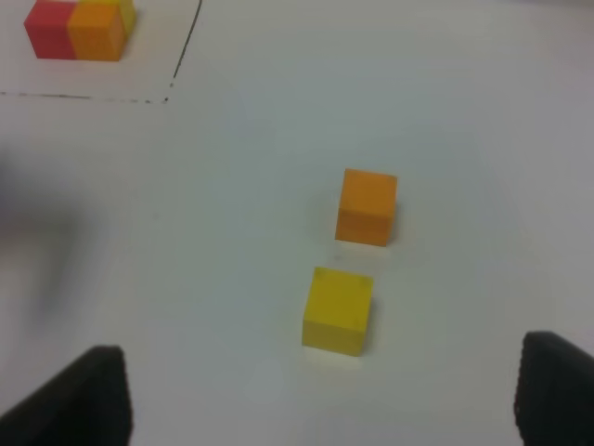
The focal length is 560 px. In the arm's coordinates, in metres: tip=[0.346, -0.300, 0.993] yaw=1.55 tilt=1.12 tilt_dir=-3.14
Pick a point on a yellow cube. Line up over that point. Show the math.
Yellow cube: pixel (337, 312)
Spot straight below the gripper: below the image
Gap right in the image ≈ 0.021 m
Gap up in the image ≈ 0.138 m
Image right, in the arm's axes = (cos(yaw), sin(yaw)) = (cos(1.55), sin(1.55)) = (0.021, 1.000)
Image up, in the arm's axes = (-sin(yaw), cos(yaw)) = (-1.000, 0.021)
Move = gap right × image right + gap up × image up = 0.021 × (0.021, 1.000) + 0.138 × (-1.000, 0.021) = (-0.138, 0.024) m
Target = tip + move = (0.346, -0.300) + (-0.138, 0.024) = (0.208, -0.276) m
Length of the move = √((-0.138)² + 0.024²) = 0.140 m
Already lined up (within 0.02 m)? 0.140 ≥ 0.02, so no
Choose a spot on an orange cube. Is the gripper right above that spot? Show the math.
Orange cube: pixel (366, 206)
Spot straight below the gripper: below the image
Gap right in the image ≈ 0.047 m
Gap up in the image ≈ 0.225 m
Image right, in the arm's axes = (cos(yaw), sin(yaw)) = (cos(1.55), sin(1.55)) = (0.021, 1.000)
Image up, in the arm's axes = (-sin(yaw), cos(yaw)) = (-1.000, 0.021)
Move = gap right × image right + gap up × image up = 0.047 × (0.021, 1.000) + 0.225 × (-1.000, 0.021) = (-0.224, 0.052) m
Target = tip + move = (0.346, -0.300) + (-0.224, 0.052) = (0.122, -0.248) m
Length of the move = √((-0.224)² + 0.052²) = 0.230 m
Lined up (within 0.02 m)? 0.230 ≥ 0.02, so no
